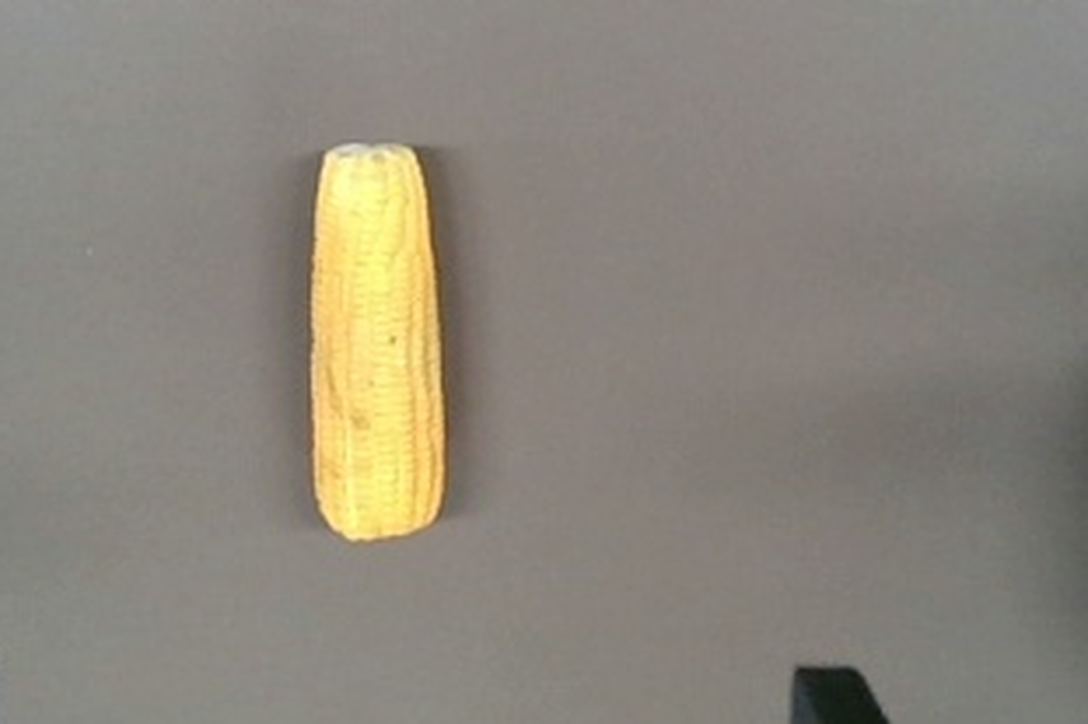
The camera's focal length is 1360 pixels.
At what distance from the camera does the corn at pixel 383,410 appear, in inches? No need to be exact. approximately 20 inches
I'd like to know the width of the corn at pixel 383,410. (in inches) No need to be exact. approximately 2 inches
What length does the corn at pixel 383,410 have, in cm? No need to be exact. approximately 15 centimeters
